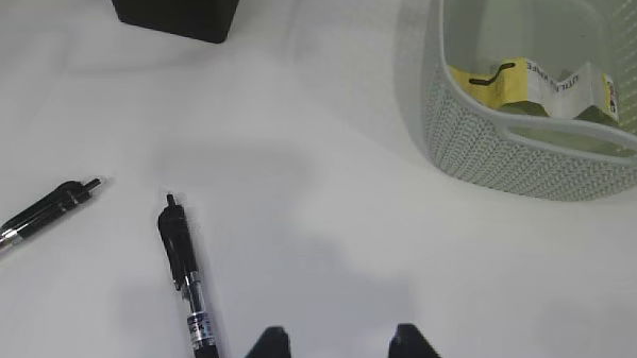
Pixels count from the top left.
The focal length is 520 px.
If someone accidentally deleted half the image and the part of the basket @ [525, 155] survived, which half went, right or left? Return JSON.

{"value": "left"}

On a round trip from its current spot to the pen @ [173, 227] and back, does the gripper's outbound leg head left in the camera view? Return JSON.

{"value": "yes"}

